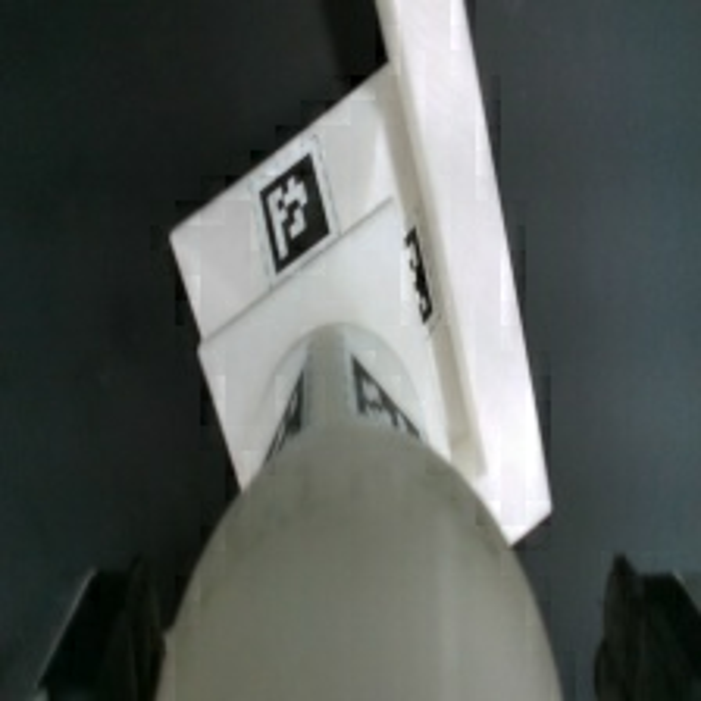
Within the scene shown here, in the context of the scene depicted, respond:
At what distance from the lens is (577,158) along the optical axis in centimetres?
20.1

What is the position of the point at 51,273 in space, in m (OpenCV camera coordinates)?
(-0.115, -0.015, 0.187)

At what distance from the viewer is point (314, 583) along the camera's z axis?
6.0 centimetres

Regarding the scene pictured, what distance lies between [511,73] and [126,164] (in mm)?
148

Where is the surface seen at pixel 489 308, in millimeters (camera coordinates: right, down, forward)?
(48, -7, 177)

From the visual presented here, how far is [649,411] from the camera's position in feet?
0.73

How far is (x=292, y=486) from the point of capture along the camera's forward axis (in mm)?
69

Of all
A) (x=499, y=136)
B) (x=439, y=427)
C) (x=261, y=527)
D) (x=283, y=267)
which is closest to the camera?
(x=261, y=527)

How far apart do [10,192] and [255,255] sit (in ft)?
0.30

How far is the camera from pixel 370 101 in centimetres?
18.1

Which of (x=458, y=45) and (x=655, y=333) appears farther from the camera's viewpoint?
(x=655, y=333)

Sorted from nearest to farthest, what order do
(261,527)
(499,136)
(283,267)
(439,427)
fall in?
1. (261,527)
2. (439,427)
3. (283,267)
4. (499,136)

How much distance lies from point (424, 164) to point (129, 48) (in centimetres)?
10.8

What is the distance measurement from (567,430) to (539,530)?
0.095ft

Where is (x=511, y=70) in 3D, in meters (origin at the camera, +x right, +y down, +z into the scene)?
(0.061, -0.060, 0.193)

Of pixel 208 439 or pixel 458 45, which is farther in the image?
pixel 208 439

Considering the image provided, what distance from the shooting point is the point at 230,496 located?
0.21 meters

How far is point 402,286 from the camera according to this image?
0.447ft

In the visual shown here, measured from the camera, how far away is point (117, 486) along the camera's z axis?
20.2cm

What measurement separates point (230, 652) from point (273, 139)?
144mm

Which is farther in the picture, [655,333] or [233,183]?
[655,333]

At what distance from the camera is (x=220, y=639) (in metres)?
0.06

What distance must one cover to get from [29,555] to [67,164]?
0.304ft
